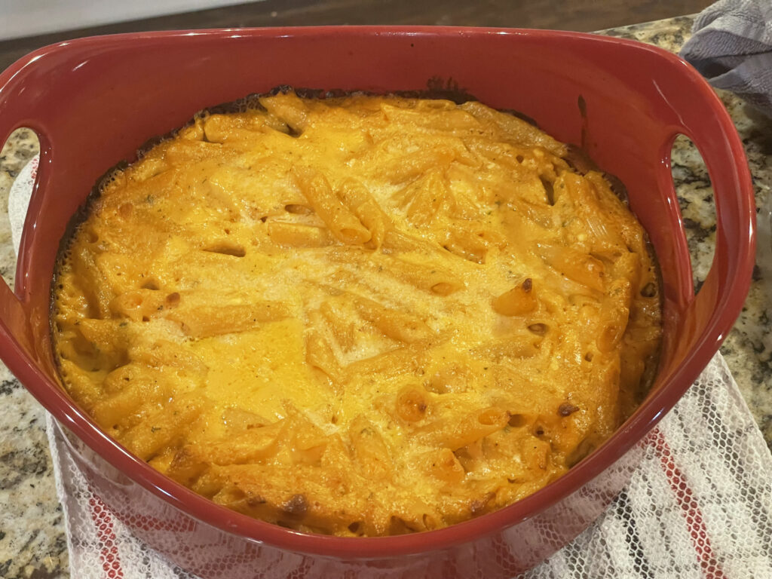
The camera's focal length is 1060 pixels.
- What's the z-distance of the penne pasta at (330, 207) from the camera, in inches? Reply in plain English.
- The depth is 17.9 inches.
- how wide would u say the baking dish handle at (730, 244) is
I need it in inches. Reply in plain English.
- Around 1.3 inches across.
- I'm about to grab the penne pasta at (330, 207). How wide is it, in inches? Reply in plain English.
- Looks like 0.4 inches.
